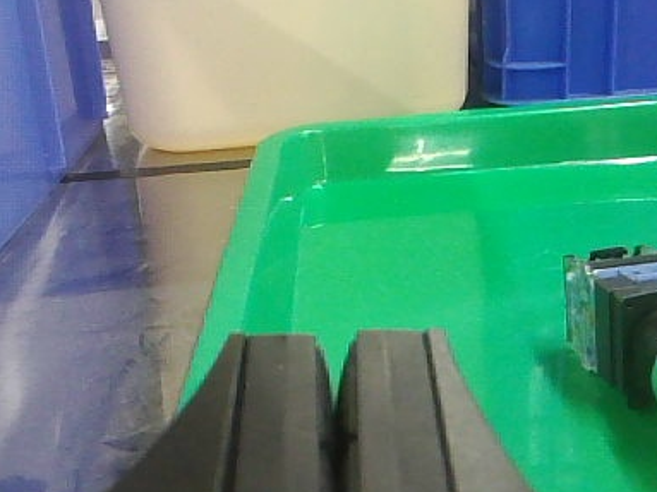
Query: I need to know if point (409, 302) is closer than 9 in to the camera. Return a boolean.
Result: False
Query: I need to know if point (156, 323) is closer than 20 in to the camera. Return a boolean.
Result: True
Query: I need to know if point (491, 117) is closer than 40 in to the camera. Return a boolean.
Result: True
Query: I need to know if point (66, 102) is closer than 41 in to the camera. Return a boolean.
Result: True
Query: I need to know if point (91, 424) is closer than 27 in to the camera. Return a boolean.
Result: True
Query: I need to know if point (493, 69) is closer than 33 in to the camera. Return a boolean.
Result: True
